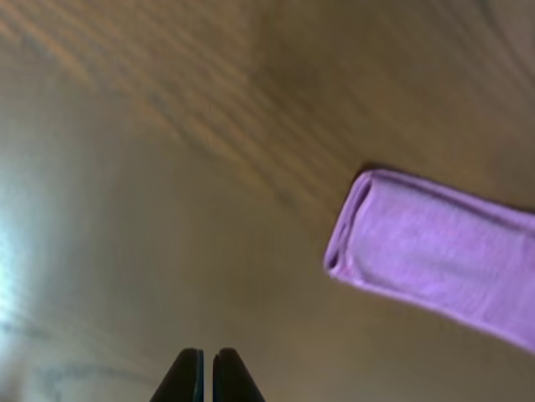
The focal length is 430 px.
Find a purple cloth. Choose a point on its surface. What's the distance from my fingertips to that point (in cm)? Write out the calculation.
Where the fingertips would meet: at (200, 371), depth: about 9.5 cm
Purple cloth: at (517, 272), depth: about 41.8 cm
Forward = object depth - fingertip depth = 41.8 - 9.5 = 32.3 cm
Right of the fingertips: about 30.5 cm
Down from the fingertips: about 1.9 cm
Distance = sqrt(forward^2 + right^2 + down^2) = sqrt(32.3^2 + 30.5^2 + 1.9^2) = 44.5 cm
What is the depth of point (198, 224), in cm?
34.4
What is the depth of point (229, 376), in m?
0.079
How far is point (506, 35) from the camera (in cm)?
36.6
